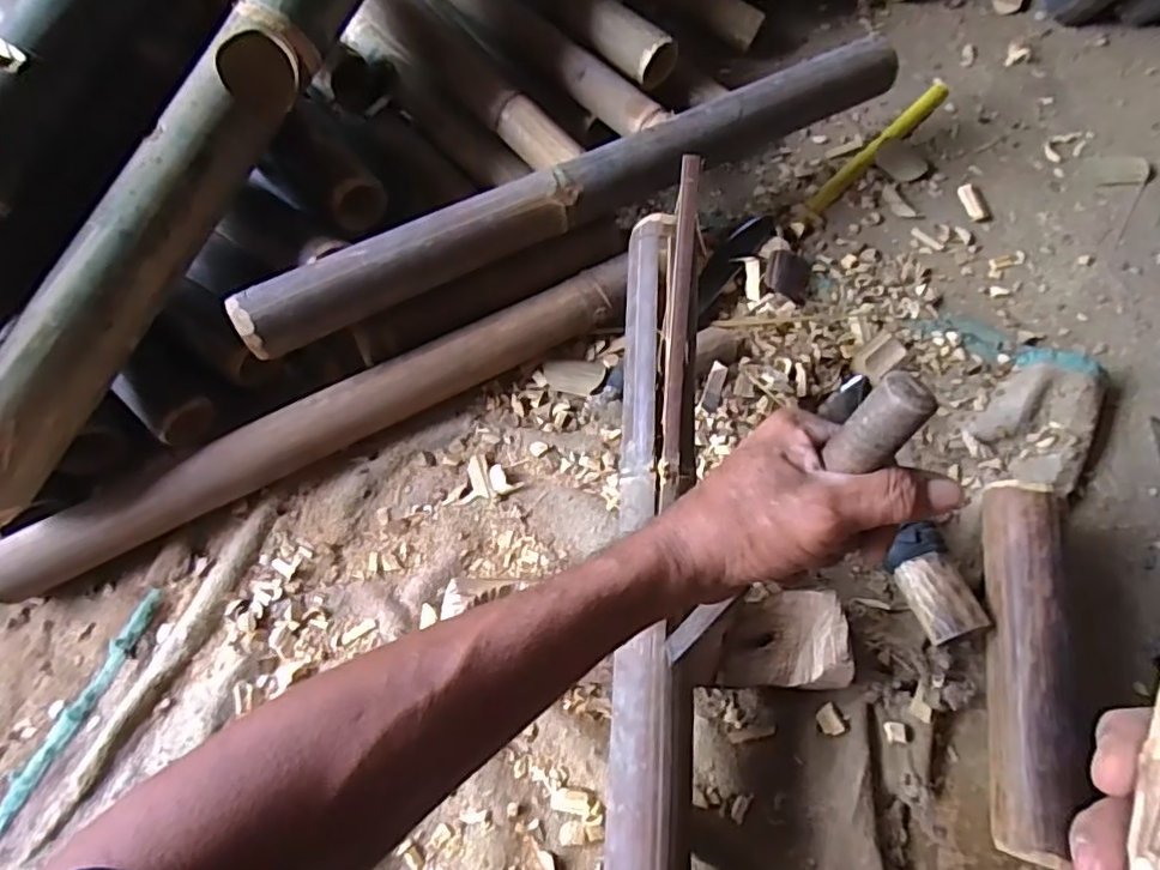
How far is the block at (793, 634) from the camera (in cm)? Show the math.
Edges: (716, 671), (855, 671)
Actual size: about 10.7 cm
Apparent size = 855 - 716 = 139 px
Focal length: about 680 px
Depth = focal length * actual size / apparent size = 680 * 10.7 / 139 = 52.3 cm
